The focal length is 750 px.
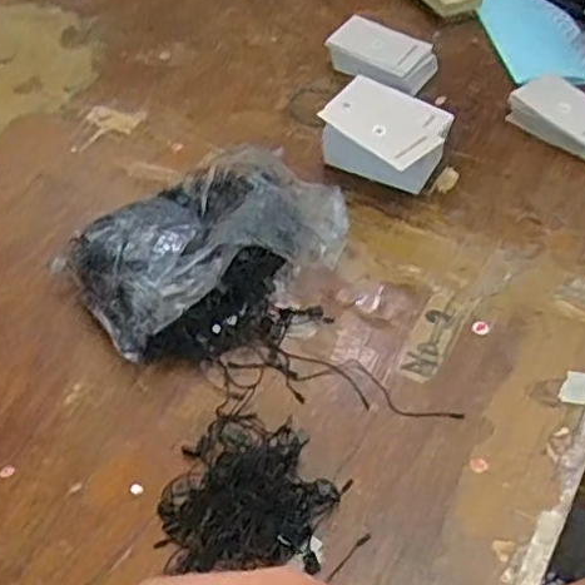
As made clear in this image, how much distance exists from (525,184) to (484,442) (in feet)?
0.765

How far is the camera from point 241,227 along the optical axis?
0.472 m

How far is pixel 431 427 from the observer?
436 mm

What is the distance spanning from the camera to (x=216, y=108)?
0.636 meters

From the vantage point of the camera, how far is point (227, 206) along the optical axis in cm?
49.2

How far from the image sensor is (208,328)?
0.465 metres

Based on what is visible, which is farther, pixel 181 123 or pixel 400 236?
pixel 181 123

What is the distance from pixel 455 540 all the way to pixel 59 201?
1.204 feet

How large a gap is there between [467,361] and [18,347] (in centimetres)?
28.4

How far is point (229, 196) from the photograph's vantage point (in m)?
0.496

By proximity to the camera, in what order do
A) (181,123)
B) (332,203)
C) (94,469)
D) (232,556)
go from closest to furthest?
(232,556), (94,469), (332,203), (181,123)

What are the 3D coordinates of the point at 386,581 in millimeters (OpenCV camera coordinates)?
(47, 146, 373)

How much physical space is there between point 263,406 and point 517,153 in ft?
1.023

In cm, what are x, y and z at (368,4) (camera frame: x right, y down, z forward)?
(7.7, -29.0, 75.5)

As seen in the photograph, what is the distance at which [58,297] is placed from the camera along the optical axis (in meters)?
0.501

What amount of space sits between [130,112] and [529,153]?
33.0cm

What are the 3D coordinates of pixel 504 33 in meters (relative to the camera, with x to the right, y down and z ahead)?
(0.202, -0.248, 0.715)

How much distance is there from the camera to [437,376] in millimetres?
459

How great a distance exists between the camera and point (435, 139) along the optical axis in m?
0.528

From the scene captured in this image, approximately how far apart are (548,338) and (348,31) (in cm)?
33.1

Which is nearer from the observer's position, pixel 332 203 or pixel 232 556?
pixel 232 556

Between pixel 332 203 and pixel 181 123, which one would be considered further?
pixel 181 123

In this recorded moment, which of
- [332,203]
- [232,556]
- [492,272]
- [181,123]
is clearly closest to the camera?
[232,556]
